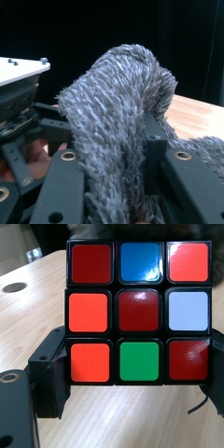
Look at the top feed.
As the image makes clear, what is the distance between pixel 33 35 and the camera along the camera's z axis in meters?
0.961

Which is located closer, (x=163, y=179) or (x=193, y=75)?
(x=163, y=179)

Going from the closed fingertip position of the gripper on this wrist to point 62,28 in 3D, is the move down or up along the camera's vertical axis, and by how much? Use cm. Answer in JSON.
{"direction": "up", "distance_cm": 44.6}

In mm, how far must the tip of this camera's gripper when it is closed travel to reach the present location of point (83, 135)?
41

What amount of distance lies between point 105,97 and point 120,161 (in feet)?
0.081

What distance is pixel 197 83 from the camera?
1.396 m

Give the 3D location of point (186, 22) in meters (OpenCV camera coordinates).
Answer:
(0.455, -0.551, 1.283)

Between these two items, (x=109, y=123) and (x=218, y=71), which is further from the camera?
(x=218, y=71)

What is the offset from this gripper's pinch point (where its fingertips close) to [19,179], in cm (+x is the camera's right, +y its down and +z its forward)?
(-6.9, 4.3, 3.1)

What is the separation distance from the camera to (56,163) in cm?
6.7

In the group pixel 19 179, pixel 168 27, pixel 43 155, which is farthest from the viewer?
pixel 168 27

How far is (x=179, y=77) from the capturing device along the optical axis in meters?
1.446

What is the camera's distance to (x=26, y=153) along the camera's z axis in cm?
21.4

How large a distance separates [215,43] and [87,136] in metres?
1.425

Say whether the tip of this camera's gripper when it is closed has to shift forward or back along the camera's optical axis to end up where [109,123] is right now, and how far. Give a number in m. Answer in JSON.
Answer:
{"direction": "back", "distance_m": 0.037}

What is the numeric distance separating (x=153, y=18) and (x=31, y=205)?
4.714ft

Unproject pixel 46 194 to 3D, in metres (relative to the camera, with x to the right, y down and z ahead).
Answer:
(-0.017, 0.022, 0.052)

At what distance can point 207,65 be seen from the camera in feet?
4.344

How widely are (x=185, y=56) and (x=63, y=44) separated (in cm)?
79.8

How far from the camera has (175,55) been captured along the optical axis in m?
1.405

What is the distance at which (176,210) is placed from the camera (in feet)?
0.216

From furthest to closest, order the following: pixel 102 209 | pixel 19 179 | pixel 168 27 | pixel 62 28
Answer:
pixel 168 27
pixel 62 28
pixel 19 179
pixel 102 209

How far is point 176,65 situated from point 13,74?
1.404 meters

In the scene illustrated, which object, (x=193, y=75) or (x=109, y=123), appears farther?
(x=193, y=75)

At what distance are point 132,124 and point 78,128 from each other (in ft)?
0.066

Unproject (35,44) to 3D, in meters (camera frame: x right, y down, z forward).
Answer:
(-0.381, -0.334, 0.972)

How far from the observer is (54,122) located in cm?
20.1
